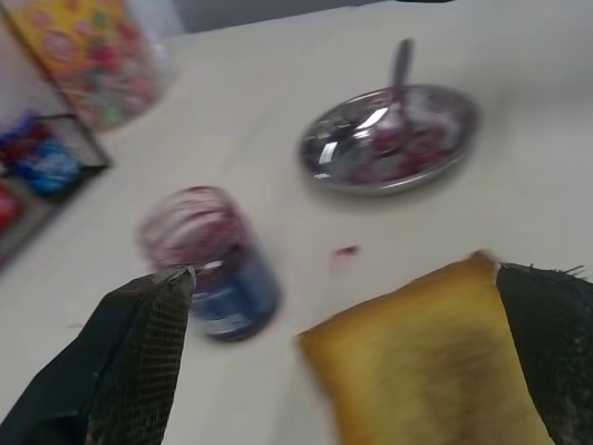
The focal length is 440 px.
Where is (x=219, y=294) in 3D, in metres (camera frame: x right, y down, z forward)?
(-0.041, 0.039, 0.230)

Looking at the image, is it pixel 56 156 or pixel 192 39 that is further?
pixel 192 39

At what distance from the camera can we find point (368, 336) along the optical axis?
208 mm

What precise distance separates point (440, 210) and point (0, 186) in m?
0.432

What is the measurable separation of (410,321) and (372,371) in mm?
31

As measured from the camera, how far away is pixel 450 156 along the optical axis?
298 mm

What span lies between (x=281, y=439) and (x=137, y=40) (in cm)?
55.1

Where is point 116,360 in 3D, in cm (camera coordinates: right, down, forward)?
(-2.6, 2.0, 6.3)

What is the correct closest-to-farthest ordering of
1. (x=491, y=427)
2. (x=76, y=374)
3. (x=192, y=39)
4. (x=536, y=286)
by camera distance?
(x=76, y=374)
(x=536, y=286)
(x=491, y=427)
(x=192, y=39)

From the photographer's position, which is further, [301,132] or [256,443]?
[301,132]

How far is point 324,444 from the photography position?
0.199 m

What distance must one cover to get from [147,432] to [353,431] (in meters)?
0.126

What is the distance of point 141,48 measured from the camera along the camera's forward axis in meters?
0.592

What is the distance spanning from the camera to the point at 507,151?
0.312 m

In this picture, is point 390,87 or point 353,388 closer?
point 353,388

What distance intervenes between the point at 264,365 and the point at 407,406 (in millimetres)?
91

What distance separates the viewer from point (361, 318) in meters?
0.217

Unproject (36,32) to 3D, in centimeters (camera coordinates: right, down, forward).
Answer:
(-30.2, -22.0, 52.2)

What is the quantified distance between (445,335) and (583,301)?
0.134 m

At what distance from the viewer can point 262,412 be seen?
0.723 ft

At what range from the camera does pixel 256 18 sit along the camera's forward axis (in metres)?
0.899

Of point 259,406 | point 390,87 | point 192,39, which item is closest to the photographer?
point 259,406

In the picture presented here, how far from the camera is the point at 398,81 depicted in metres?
0.385
